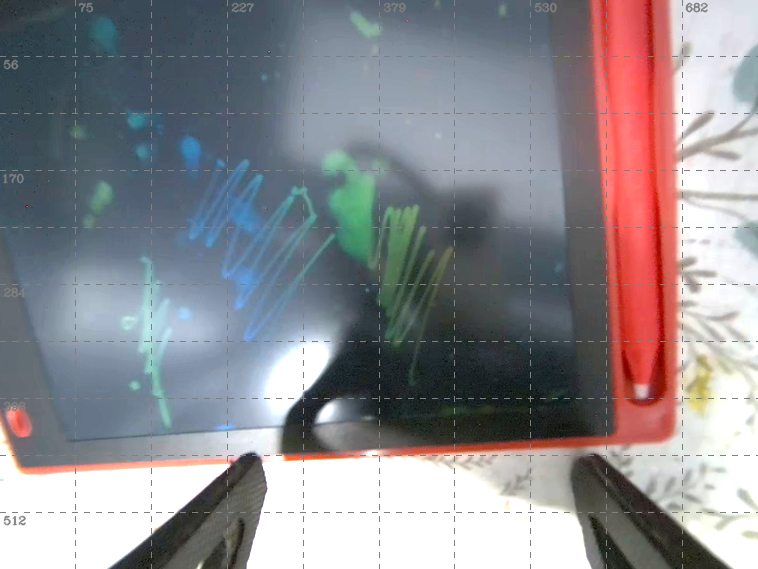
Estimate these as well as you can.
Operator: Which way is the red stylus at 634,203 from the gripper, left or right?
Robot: right
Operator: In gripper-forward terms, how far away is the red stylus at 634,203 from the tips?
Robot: 1.8 cm
